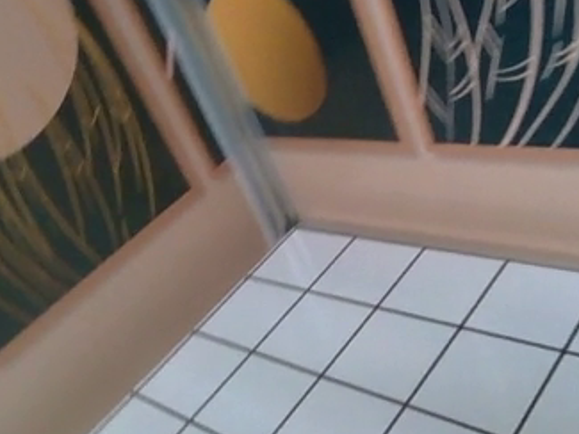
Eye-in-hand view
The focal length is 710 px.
Input: What depth does the camera see the surface at (449, 397) at? Measure in cm. Use a full sentence.
Output: Along the camera's viewing axis, the surface at (449, 397) is 60.1 cm out.
Input: Please tell me the depth of the surface at (403, 64) as seen from the camera. Measure in cm. Use a full sentence.
Output: From the viewpoint of this photo, the surface at (403, 64) is 69.8 cm away.
Input: Estimate how far from the lens the surface at (481, 347) is. Measure in cm. Use a full sentence.
Output: From the viewpoint of this photo, the surface at (481, 347) is 63.3 cm away.
Input: Let me know the depth of the surface at (428, 324). Measure in cm. Use a full sentence.
Output: The surface at (428, 324) lies at roughly 68.3 cm from the camera.
